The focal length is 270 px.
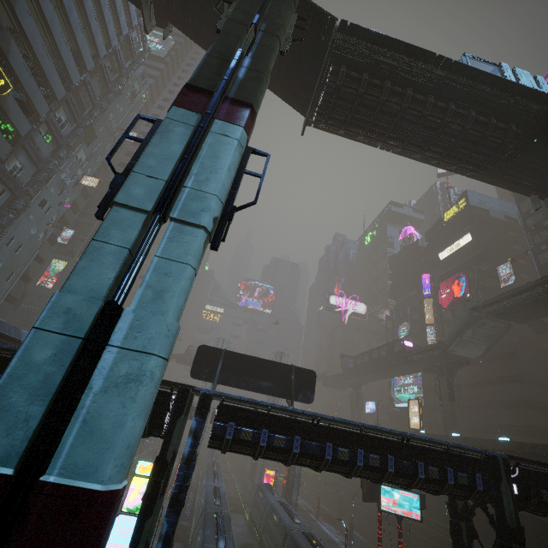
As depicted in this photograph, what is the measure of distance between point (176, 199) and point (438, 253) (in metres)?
59.8

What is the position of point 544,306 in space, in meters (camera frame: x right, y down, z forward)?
(26.44, 3.23, 26.81)

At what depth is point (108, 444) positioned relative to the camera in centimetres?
384

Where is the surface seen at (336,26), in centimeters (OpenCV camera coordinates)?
(333, -1308, 1451)

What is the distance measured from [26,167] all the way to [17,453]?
38165mm

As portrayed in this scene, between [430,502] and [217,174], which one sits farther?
[430,502]

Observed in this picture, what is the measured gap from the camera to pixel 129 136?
6.89 m

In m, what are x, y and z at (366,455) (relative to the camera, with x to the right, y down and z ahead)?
(3.76, 7.39, 11.18)

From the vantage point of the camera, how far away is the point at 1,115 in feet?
76.6

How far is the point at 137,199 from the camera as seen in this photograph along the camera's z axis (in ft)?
18.8

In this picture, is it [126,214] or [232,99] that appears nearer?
[126,214]

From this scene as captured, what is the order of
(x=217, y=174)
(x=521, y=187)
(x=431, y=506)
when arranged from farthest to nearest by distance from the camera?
(x=431, y=506) > (x=521, y=187) > (x=217, y=174)

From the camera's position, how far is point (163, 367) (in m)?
4.69

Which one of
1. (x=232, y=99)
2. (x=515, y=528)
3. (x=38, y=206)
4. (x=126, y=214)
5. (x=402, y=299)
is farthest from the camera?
(x=402, y=299)

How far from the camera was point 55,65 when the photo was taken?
89.2 ft

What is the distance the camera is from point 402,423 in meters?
55.2

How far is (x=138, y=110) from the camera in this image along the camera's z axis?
162 feet

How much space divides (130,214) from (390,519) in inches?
1678

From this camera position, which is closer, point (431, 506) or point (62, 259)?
point (431, 506)

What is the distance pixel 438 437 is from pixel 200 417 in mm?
33623

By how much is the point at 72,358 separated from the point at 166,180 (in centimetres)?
393

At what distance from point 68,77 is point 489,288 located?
6187cm

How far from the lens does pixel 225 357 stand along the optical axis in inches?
674
